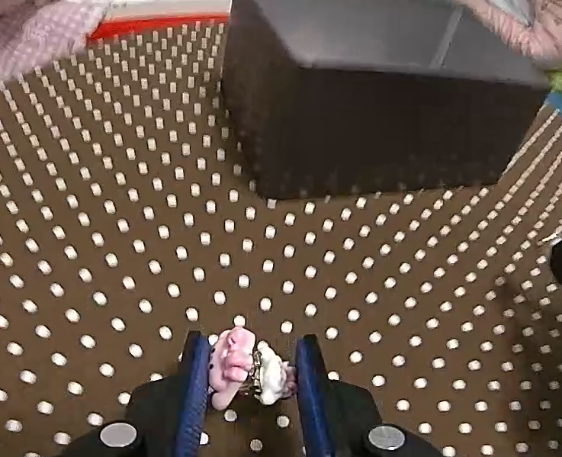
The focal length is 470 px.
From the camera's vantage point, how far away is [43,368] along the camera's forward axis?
0.129m

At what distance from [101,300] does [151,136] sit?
0.092 m

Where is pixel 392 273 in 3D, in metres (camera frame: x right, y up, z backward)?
(0.045, -0.018, -0.186)

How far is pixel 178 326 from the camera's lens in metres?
0.151

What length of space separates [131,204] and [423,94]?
0.125m

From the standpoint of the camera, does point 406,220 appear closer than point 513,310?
No

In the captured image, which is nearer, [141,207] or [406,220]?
[141,207]

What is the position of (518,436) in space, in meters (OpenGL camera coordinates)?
(0.089, -0.076, -0.145)

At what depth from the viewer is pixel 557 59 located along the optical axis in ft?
3.473

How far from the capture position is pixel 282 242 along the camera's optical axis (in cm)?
18.5

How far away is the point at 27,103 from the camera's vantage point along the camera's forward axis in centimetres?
21.4

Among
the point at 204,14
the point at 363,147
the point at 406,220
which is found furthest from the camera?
the point at 204,14

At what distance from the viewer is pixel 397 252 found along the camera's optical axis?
194 millimetres

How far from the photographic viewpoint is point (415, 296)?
0.180 m

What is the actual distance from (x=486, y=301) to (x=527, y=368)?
0.113ft

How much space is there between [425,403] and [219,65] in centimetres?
21.7

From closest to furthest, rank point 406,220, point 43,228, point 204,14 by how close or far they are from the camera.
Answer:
1. point 43,228
2. point 406,220
3. point 204,14

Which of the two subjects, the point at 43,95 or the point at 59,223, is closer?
the point at 59,223

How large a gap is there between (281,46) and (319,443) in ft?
0.436

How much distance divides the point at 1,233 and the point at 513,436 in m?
0.209

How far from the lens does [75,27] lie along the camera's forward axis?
958 mm

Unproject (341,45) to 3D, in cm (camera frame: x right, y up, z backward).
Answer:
(2.3, 6.8, -16.6)

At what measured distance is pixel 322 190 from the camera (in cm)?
20.1
